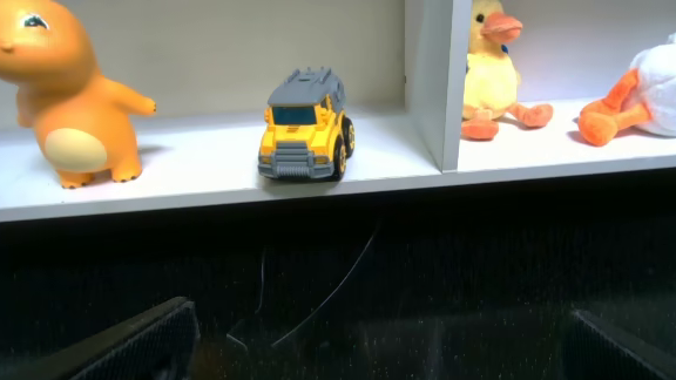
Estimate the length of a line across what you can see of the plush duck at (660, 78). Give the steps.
Actual size ≈ 7.3 cm
Edge pixels: (658, 47), (665, 135)
Size in pixels = sqrt((665 - 658)^2 + (135 - 47)^2) = 88 px
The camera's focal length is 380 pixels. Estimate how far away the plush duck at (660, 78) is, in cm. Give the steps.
Depth = focal length * actual size / size in pixels = 380 * 7.3 / 88 = 31.5 cm
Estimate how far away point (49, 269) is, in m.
0.375
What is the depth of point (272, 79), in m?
0.445
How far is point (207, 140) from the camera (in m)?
0.387
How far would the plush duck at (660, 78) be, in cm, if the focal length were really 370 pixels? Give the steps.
Depth = focal length * actual size / size in pixels = 370 * 7.3 / 88 = 30.7 cm
